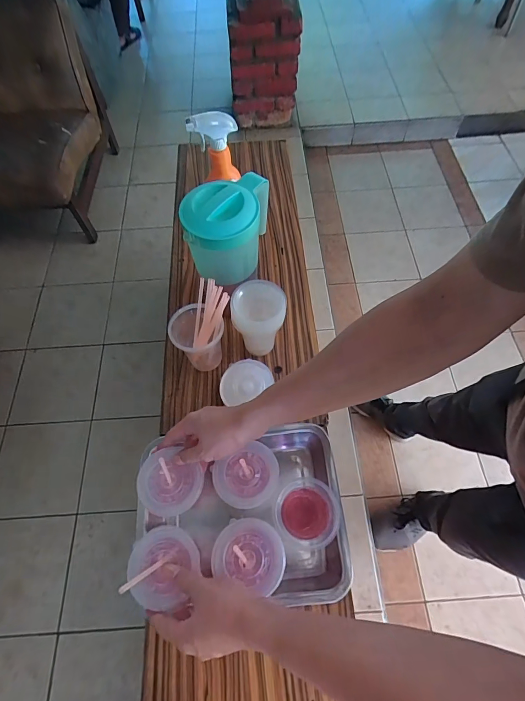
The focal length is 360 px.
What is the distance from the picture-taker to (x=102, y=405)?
126.1 centimetres

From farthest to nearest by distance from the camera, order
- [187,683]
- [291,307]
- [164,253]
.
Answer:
[164,253] → [291,307] → [187,683]

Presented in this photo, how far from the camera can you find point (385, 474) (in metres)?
1.254

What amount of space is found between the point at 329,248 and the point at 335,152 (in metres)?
0.671

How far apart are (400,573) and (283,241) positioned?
1.041 meters

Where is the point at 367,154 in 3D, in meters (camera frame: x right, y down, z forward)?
(0.577, -1.080, 1.993)

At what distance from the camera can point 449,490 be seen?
1.217 m

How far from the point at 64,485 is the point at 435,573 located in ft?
3.901

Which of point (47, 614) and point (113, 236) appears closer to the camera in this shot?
point (47, 614)

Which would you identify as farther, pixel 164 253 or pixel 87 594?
pixel 164 253

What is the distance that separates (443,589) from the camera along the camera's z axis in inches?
42.91

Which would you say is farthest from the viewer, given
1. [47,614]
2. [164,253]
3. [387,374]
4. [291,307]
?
[164,253]

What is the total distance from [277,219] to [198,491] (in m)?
0.624

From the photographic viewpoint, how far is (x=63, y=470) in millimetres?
1171

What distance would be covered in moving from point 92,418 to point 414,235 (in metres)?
1.590

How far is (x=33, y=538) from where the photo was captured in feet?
3.580

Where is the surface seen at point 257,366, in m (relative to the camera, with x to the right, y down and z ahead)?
(-0.009, 0.028, 0.628)

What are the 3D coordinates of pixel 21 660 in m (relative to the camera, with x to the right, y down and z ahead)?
(-0.629, 0.807, 0.943)

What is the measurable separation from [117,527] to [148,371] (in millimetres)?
515

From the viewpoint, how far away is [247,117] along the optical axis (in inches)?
70.76

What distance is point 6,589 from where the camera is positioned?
1.023m

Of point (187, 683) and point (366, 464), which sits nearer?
point (187, 683)

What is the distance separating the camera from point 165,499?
498mm
